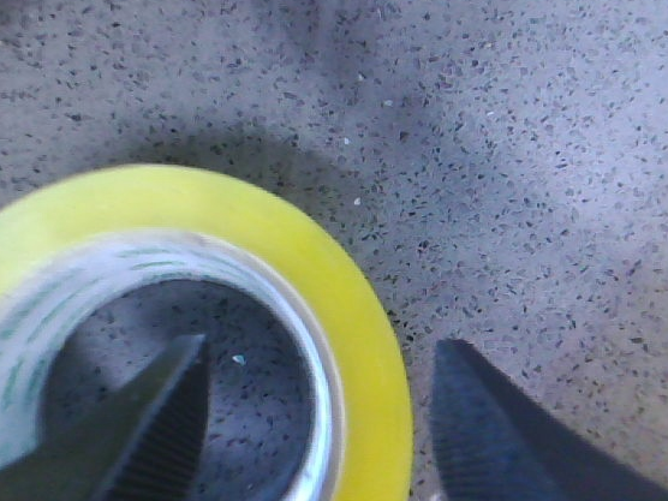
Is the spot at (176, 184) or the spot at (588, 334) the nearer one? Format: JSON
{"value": "spot at (176, 184)"}
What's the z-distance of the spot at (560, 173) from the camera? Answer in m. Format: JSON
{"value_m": 0.204}
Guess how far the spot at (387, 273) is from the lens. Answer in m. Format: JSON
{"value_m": 0.189}
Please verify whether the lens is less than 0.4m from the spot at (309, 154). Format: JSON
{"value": true}
